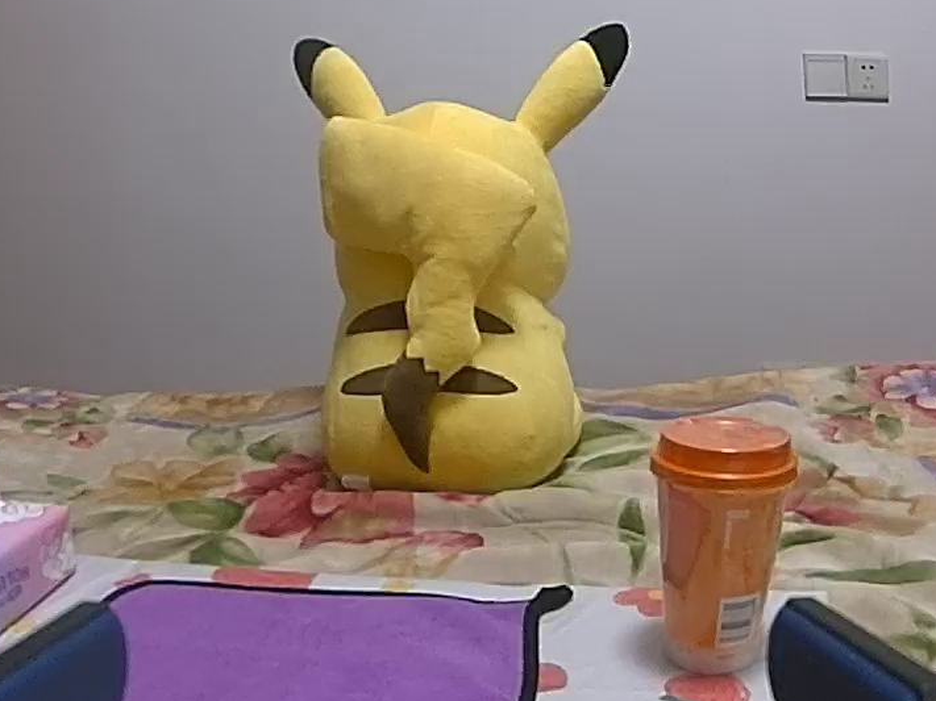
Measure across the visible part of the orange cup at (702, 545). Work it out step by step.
Physical size ≈ 6.5 cm
Opposite edges: (661, 545), (778, 545)
Size in pixels = 778 - 661 = 117 px
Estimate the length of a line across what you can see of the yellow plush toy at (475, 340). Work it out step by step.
Physical size ≈ 35.6 cm
Opposite edges: (464, 106), (483, 491)
Size in pixels = sqrt((483 - 464)^2 + (491 - 106)^2) = 385 px
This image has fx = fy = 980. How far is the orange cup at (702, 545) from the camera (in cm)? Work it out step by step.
Distance = focal length * physical size / size in pixels = 980 * 6.5 / 117 = 54.4 cm
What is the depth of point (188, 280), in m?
1.962
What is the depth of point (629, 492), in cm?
85.3
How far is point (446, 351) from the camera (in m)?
0.828
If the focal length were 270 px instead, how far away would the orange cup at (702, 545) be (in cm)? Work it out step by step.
Distance = focal length * physical size / size in pixels = 270 * 6.5 / 117 = 15.0 cm
